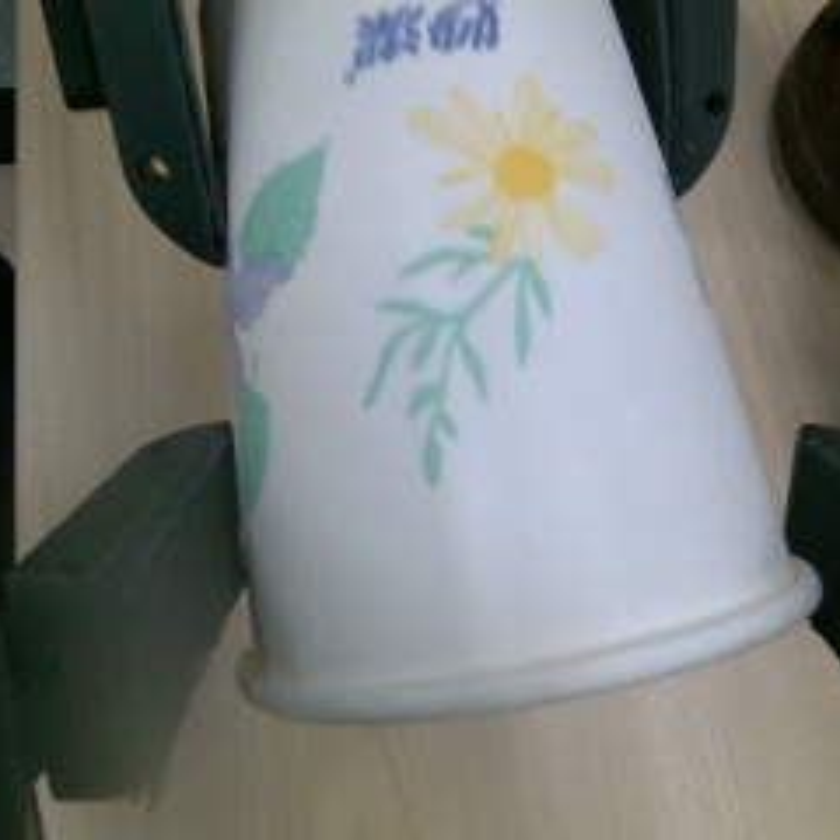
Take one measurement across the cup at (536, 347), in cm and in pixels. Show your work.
Real size: about 4.9 cm
Edge pixels: (236, 364), (719, 338)
Apparent size = sqrt((719 - 236)^2 + (364 - 338)^2) = 484 px
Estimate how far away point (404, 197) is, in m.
0.07
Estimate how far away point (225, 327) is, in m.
0.19
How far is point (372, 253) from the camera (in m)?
0.07
